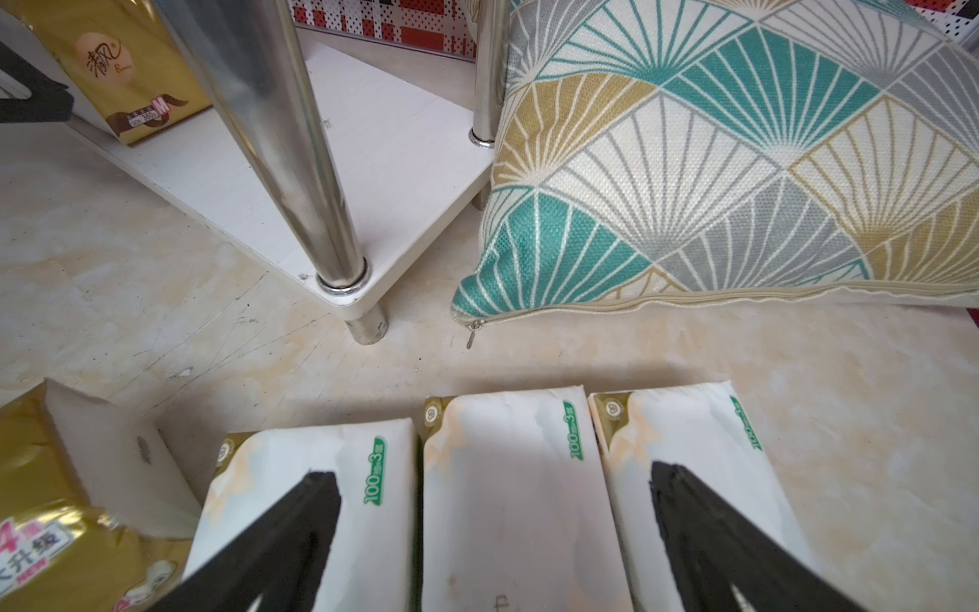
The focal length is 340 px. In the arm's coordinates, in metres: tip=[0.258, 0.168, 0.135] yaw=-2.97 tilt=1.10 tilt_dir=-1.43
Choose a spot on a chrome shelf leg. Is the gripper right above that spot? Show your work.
Chrome shelf leg: at (296, 158)
Spot straight below the gripper: (485, 524)
Gap right in the image: about -0.081 m
Gap up in the image: about 0.103 m
Image right, in the arm's axes = (cos(yaw), sin(yaw)) = (cos(-2.97), sin(-2.97)) = (-0.985, -0.171)
Image up, in the arm's axes = (-sin(yaw), cos(yaw)) = (0.171, -0.985)
Move = gap right * image right + gap up * image up = -0.081 * (-0.985, -0.171) + 0.103 * (0.171, -0.985) = (0.097, -0.088) m
Goal = tip + move = (0.258, 0.168) + (0.097, -0.088) = (0.355, 0.080) m
Distance to move = sqrt(0.097^2 + (-0.088)^2) = 0.131 m
Lined up (within 0.02 m)? 0.131 >= 0.02, so no
